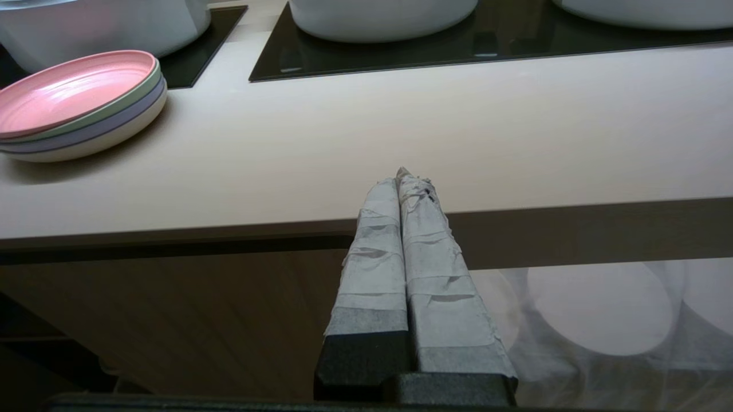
- Which is closest to the camera between pixel 594,173 and the cabinet at pixel 172,320?
- Pretty sure it's pixel 594,173.
- Does pixel 275,215 lie beyond 40 cm of the camera?
- no
- Tell me if pixel 510,248 is nearer to the camera than 60 cm.
- yes
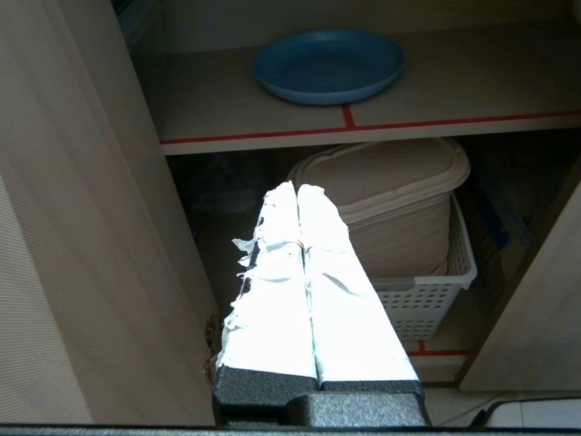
- Which is closest to the camera between the beige lidded bin at pixel 390,199 and the white basket at pixel 419,297?
- Pretty sure it's the beige lidded bin.
- Does pixel 130,203 lie beyond 61 cm of the camera?
- no
- Tell me if the dish at pixel 329,65 is nearer to the camera than 20 cm.
- no
